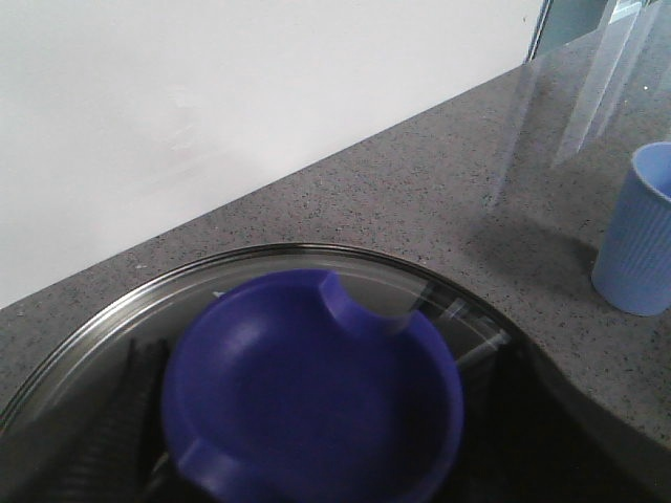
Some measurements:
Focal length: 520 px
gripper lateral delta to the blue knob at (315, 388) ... 4 mm left.
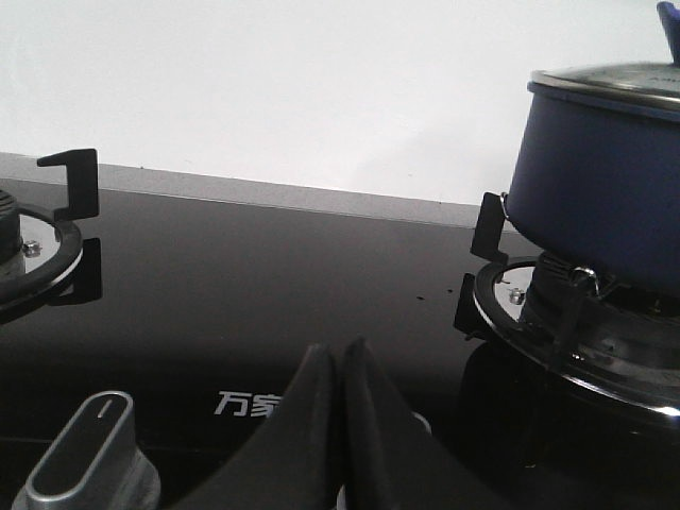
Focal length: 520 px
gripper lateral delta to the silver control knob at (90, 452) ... 72 mm left.
